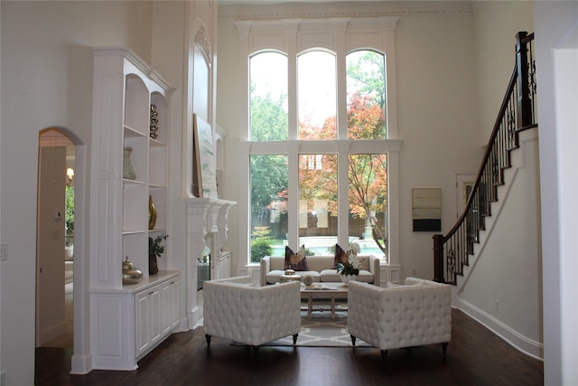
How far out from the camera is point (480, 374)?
429 cm

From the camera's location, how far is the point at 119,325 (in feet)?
14.4

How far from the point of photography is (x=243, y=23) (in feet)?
31.1

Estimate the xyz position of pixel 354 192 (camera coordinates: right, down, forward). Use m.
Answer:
(1.41, -0.02, 9.30)

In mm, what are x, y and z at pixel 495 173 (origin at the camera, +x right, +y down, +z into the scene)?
(2853, -275, 5953)

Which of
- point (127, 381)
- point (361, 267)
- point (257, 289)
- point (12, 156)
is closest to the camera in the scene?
point (12, 156)

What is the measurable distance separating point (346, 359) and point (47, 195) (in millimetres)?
4132

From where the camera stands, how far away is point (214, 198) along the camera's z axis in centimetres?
676

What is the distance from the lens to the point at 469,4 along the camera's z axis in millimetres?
9242

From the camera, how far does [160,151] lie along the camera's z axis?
19.5 ft

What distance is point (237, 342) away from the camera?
16.5ft

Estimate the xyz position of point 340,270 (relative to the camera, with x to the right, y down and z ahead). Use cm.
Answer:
(84, 125, 693)

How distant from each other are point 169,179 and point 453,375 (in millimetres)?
4180

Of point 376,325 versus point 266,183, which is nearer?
point 376,325

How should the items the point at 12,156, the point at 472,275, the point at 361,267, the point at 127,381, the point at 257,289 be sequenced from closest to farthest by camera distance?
1. the point at 12,156
2. the point at 127,381
3. the point at 257,289
4. the point at 472,275
5. the point at 361,267

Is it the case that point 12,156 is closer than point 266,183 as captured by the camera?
Yes

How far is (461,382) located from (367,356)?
1072 millimetres

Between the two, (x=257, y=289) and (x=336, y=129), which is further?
(x=336, y=129)

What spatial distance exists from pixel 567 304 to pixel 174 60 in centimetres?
538

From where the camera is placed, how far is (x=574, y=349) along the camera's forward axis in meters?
2.69

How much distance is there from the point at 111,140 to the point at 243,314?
235 cm

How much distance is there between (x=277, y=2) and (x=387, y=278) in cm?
643

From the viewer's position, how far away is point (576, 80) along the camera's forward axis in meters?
2.78
